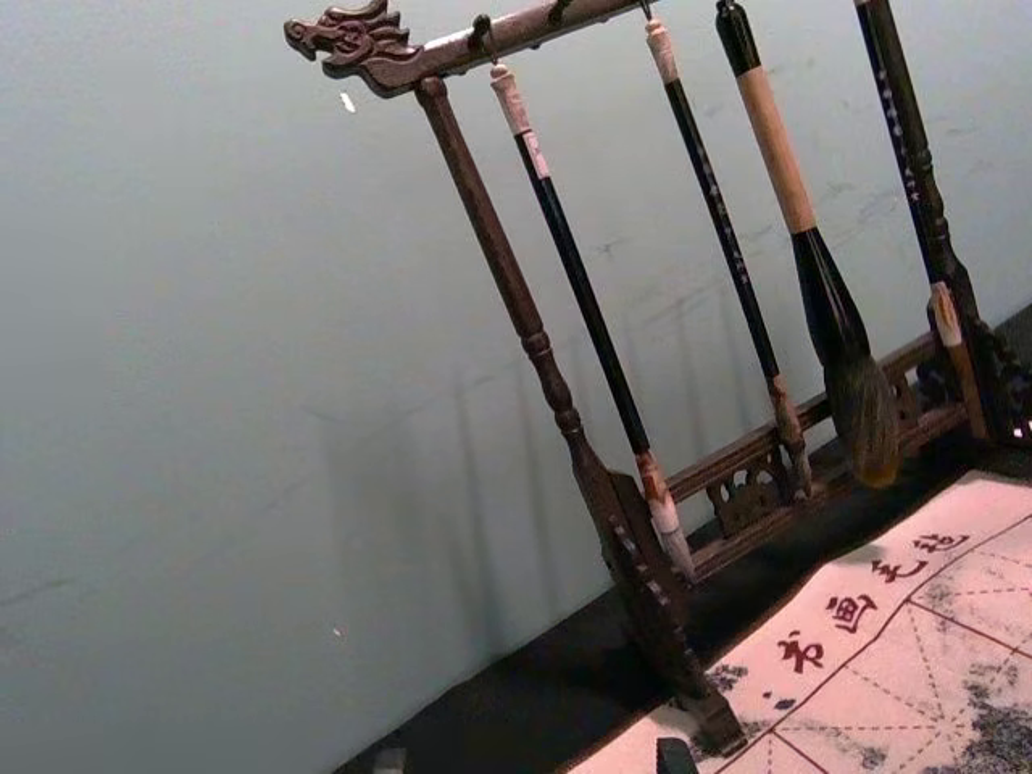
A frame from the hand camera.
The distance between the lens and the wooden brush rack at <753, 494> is 29.0 centimetres.
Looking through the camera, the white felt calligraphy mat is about 22.4 centimetres away.
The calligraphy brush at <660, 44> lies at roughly 27.3 centimetres from the camera.
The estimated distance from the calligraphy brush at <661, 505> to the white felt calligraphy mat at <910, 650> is 10.1 centimetres.
